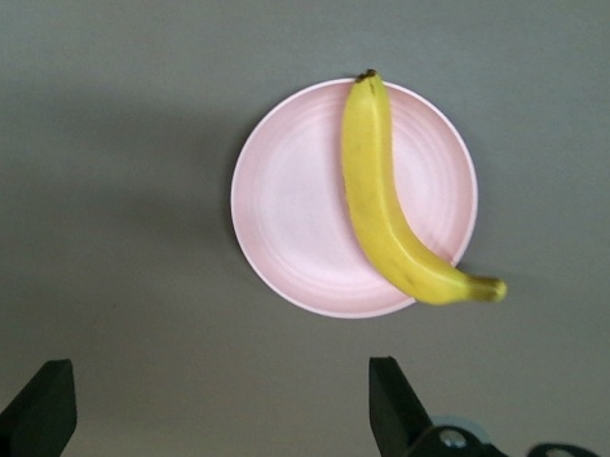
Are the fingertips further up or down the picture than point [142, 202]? down
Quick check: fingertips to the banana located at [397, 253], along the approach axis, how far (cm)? 21.7 cm
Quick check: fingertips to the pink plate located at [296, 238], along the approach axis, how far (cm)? 26.0 cm
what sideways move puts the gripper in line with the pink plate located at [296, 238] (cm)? 4.8 cm right
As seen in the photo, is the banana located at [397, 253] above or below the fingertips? above
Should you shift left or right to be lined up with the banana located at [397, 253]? right
